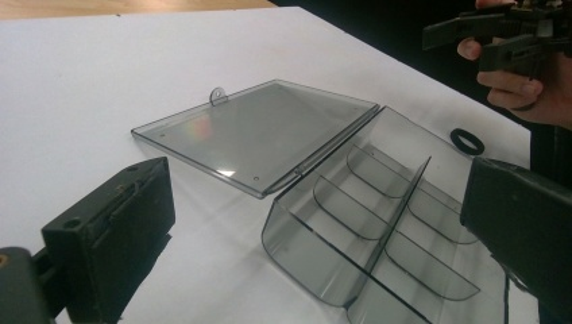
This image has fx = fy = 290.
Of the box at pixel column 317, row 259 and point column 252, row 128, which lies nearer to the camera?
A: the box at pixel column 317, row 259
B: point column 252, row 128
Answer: A
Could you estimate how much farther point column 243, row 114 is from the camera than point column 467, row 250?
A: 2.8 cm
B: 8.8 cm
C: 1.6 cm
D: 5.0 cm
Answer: D
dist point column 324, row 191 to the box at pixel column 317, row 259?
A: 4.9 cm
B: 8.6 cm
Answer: B
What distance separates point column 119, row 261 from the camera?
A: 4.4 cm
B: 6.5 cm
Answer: B
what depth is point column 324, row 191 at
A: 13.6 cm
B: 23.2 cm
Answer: B
